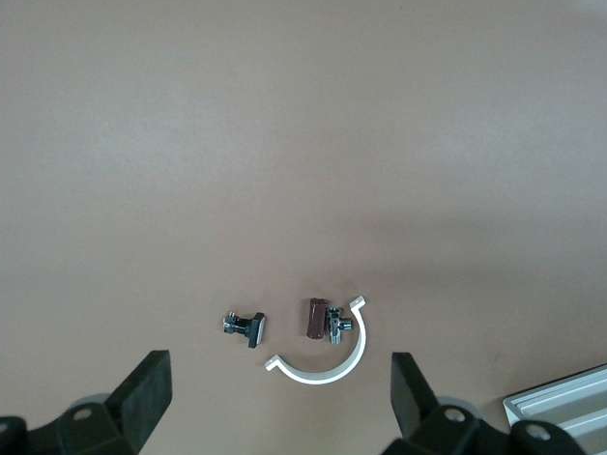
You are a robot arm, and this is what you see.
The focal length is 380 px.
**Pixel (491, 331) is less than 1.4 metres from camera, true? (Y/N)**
Y

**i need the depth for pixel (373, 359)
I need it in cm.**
Roughly 64.4 centimetres from the viewpoint.

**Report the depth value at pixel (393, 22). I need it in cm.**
Close to 57.0 centimetres.

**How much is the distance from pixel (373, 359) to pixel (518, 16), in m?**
That's roughly 0.597 metres.

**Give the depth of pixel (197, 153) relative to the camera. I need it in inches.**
Pixel (197, 153) sits about 23.1 inches away.

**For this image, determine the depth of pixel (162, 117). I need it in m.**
Approximately 0.576 metres.

